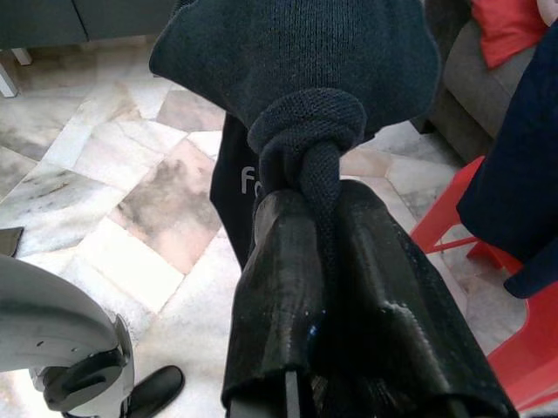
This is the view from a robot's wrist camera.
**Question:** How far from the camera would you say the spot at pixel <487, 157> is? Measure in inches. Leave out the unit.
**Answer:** 14.7

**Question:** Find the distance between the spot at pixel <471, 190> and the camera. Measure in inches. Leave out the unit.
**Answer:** 16.1

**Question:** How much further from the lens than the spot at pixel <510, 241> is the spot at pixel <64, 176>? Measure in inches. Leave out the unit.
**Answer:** 24.8

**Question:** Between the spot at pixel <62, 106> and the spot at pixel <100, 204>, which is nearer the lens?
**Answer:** spot at pixel <100, 204>

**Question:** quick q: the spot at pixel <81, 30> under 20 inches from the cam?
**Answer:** No

